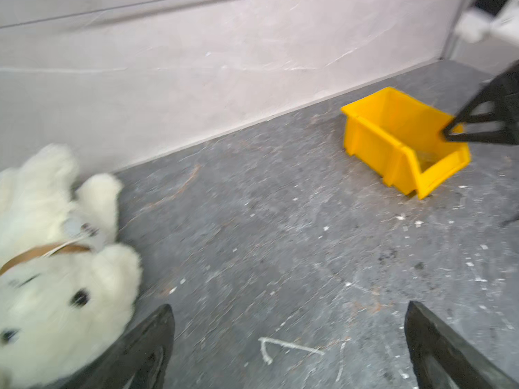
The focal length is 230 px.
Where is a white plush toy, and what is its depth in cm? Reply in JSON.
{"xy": [40, 271], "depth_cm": 21.6}
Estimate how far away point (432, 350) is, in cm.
7.9
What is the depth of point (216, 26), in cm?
40.3
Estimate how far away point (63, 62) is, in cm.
33.8
